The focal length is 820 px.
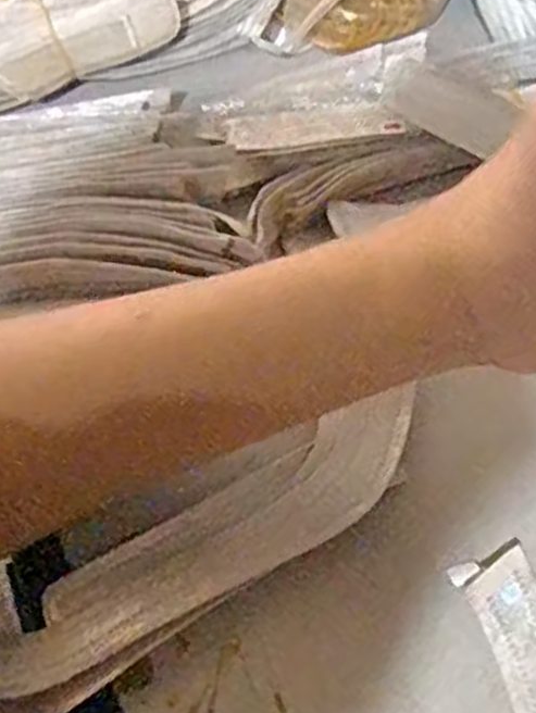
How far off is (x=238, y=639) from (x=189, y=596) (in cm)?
2.6

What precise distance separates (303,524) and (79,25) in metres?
0.25

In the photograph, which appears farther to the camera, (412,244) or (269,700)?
(269,700)

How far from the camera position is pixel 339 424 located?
0.33m

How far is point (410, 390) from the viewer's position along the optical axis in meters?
0.34

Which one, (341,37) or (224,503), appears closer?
(224,503)

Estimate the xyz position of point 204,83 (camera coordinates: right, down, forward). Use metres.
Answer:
(-0.033, -0.142, 0.418)

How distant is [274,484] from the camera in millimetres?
316

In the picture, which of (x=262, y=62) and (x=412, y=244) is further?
(x=262, y=62)

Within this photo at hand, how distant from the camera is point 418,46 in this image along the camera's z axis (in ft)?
1.38

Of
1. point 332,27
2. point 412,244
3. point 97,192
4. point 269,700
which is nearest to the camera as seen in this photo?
point 412,244

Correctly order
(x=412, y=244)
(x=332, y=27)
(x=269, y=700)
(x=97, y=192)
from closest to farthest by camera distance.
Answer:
(x=412, y=244) < (x=269, y=700) < (x=97, y=192) < (x=332, y=27)

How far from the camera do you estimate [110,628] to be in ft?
0.95

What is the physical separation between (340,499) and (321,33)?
0.24 metres

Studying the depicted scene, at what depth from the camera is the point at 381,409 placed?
32.9 centimetres

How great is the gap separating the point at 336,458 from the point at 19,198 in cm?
17.6

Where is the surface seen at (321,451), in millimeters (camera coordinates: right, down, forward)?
(20, 36, 322)

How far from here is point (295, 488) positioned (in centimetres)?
31.5

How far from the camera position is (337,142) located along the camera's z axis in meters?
0.37

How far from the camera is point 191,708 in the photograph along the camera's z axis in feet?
0.96

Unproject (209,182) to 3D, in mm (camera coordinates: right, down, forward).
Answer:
(-26, -77, 359)

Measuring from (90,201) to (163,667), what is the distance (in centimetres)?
19.0

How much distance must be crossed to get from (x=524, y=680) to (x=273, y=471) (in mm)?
111
